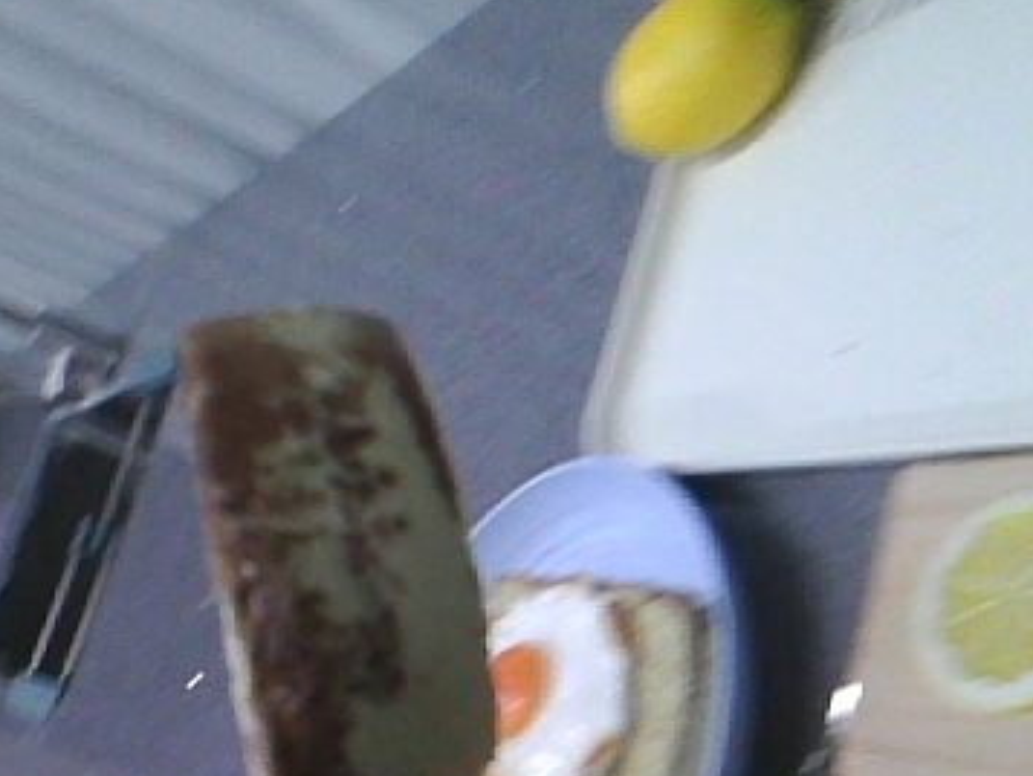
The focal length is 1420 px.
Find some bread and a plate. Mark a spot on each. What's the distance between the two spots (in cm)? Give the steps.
Bread: pixel (351, 609), depth ≈ 9.0 cm
Plate: pixel (603, 516), depth ≈ 52.5 cm
Difference across the image ≈ 9.4 cm
Depth difference = 52.5 - 9.0 = 43.5 cm
Straight-line distance = √(difference across the image² + depth difference²) = √(9.4² + 43.5²) = 44.5 cm
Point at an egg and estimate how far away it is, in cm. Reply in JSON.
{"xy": [557, 647], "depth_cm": 49.0}
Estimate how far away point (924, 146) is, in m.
0.47
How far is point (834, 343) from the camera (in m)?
0.47
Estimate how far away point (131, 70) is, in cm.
113.3
